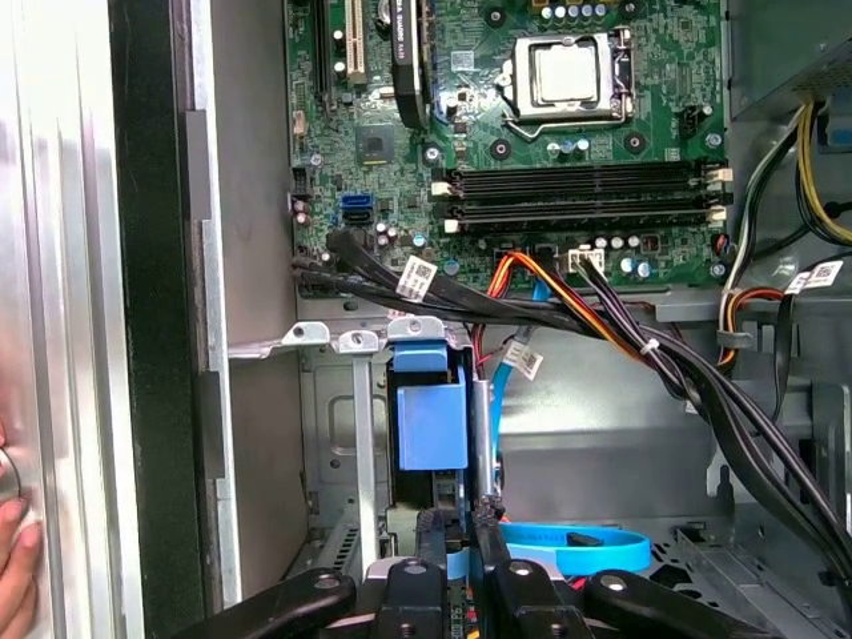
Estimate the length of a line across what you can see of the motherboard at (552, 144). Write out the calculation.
Physical size ≈ 24.3 cm
Edges: (290, 144), (723, 144)
Size in pixels = 723 - 290 = 433 px
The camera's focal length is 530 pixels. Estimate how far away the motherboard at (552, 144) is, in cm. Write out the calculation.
Distance = focal length * physical size / size in pixels = 530 * 24.3 / 433 = 29.7 cm
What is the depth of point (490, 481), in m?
0.173
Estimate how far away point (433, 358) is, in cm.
15.8
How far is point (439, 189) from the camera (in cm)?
27.9
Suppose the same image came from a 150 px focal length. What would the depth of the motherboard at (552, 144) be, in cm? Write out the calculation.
Distance = focal length * physical size / size in pixels = 150 * 24.3 / 433 = 8.4 cm
